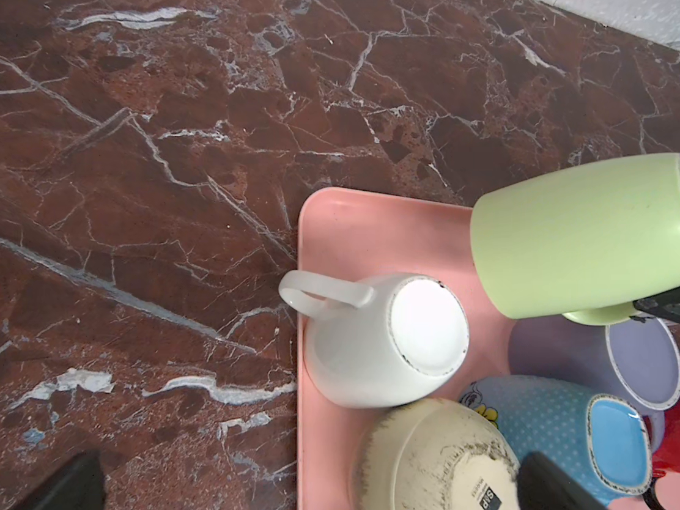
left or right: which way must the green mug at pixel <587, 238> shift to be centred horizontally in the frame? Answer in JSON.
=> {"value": "left"}
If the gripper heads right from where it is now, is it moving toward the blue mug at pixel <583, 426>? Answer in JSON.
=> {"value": true}
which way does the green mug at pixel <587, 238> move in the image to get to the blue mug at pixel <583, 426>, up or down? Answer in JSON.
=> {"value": "down"}
